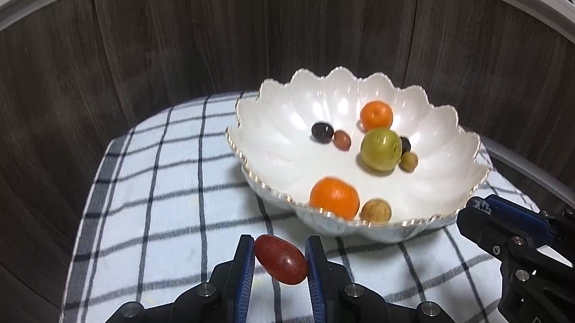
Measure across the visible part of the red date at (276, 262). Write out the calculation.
Real size ≈ 1.8 cm
Opposite edges: (267, 272), (294, 245)
Apparent size = √((294 − 267)² + (272 − 245)²) = 38 px
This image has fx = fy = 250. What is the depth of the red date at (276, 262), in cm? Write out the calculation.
Depth = focal length × real size ÷ apparent size = 250 × 1.8 ÷ 38 = 11.8 cm
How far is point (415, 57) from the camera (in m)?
0.44
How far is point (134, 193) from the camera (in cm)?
26.5
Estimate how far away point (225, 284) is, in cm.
7.9
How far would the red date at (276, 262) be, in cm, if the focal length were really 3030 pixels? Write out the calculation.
Depth = focal length × real size ÷ apparent size = 3030 × 1.8 ÷ 38 = 143.5 cm
